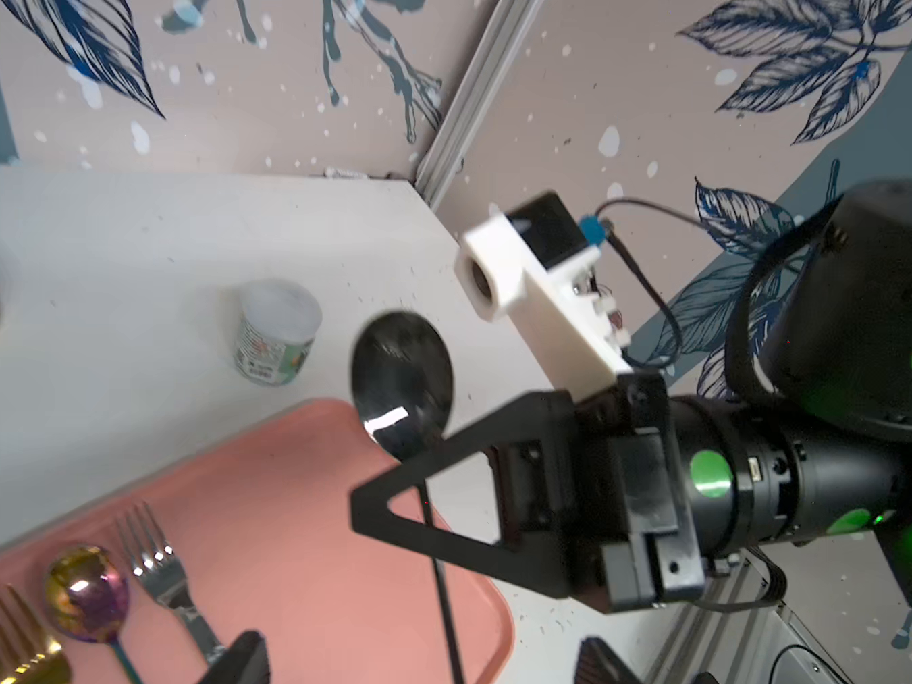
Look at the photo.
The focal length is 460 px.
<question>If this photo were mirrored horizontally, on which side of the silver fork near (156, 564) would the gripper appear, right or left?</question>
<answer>left</answer>
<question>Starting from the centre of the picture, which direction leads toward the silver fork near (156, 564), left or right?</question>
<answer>left</answer>
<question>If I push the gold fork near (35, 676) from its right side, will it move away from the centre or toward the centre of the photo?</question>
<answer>away from the centre</answer>
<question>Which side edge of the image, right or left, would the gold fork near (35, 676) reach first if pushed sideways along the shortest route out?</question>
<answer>left</answer>
